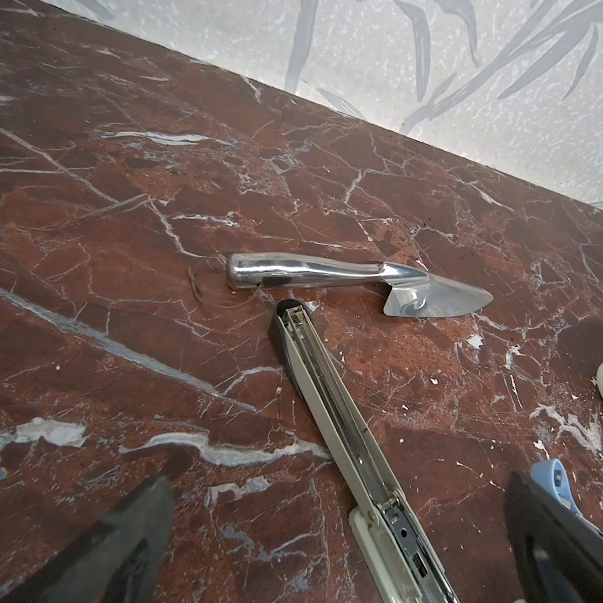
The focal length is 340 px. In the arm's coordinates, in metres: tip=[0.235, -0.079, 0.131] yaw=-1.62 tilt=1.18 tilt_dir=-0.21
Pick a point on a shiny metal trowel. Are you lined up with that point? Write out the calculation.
Shiny metal trowel: pixel (426, 296)
Where the gripper would land, going straight down: (249, 546)
Offset right in the image ≈ 0.139 m
Offset up in the image ≈ 0.191 m
Image right, in the arm's axes = (cos(yaw), sin(yaw)) = (cos(-1.62), sin(-1.62)) = (-0.049, -0.999)
Image up, in the arm's axes = (-sin(yaw), cos(yaw)) = (0.999, -0.049)
Move = offset right * image right + offset up * image up = 0.139 * (-0.049, -0.999) + 0.191 * (0.999, -0.049) = (0.184, -0.148) m
Goal = tip + move = (0.235, -0.079) + (0.184, -0.148) = (0.419, -0.227) m
Length of the move = sqrt(0.184^2 + (-0.148)^2) = 0.236 m
Lined up (within 0.02 m)? 0.236 >= 0.02, so no
